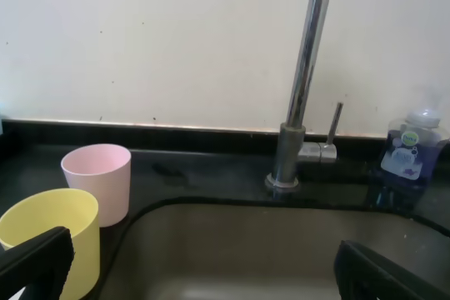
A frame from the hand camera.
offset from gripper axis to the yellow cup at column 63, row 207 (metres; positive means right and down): [-0.141, 0.098]
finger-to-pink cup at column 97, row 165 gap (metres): 0.288
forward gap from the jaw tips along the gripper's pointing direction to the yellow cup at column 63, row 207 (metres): 0.138
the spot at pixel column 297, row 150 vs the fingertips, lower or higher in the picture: higher
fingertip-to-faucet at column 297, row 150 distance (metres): 0.337
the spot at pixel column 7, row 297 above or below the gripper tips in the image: below
